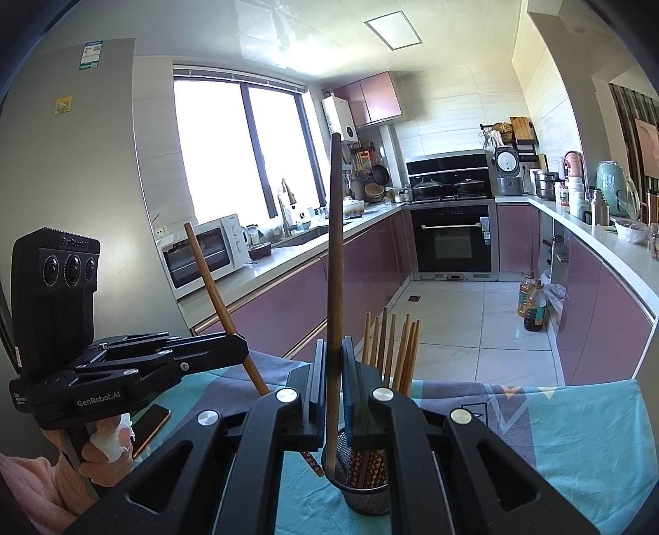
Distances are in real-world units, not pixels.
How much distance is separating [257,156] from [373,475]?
202.6cm

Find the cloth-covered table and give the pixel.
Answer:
(556,432)

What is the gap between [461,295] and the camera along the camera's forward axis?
2.005 metres

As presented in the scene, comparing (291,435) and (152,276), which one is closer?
(291,435)

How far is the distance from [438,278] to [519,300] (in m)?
0.976

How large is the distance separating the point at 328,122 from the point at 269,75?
84.4 cm

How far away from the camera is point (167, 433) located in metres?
0.325

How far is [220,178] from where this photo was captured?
1.481 m

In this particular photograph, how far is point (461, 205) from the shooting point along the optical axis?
1.954 m

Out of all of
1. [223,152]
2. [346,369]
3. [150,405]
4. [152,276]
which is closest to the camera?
[346,369]

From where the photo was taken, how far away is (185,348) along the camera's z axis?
0.122 metres

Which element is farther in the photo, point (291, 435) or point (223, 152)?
point (223, 152)

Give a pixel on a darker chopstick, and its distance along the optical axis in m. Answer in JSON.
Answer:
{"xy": [336, 255], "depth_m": 0.094}

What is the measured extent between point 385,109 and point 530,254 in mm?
2037

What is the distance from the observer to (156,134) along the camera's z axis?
3.068ft

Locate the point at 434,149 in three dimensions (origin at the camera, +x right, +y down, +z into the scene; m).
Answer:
(1.124, -1.480, 2.298)

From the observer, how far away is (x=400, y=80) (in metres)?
2.071

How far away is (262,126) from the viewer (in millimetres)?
1760

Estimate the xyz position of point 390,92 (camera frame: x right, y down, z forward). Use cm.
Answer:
(62.3, -201.8, 201.6)
